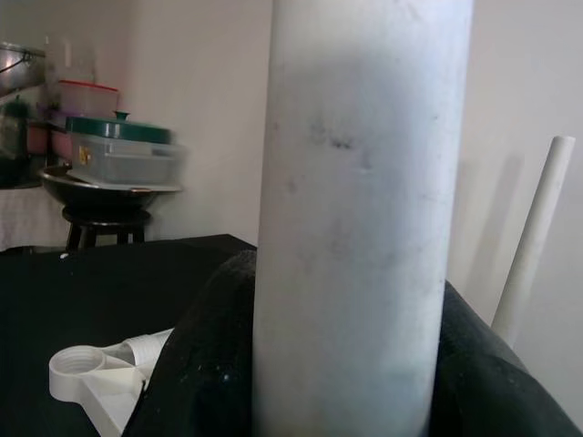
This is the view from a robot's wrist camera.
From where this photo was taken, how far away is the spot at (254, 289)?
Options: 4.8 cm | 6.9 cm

6.9 cm

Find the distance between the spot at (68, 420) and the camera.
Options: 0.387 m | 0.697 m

0.387 m

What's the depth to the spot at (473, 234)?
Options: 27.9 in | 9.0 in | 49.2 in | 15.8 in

27.9 in

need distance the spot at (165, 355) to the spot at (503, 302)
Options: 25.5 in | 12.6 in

25.5 in

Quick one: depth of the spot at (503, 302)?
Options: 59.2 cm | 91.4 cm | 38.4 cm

59.2 cm

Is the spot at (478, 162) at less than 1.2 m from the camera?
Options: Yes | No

Yes

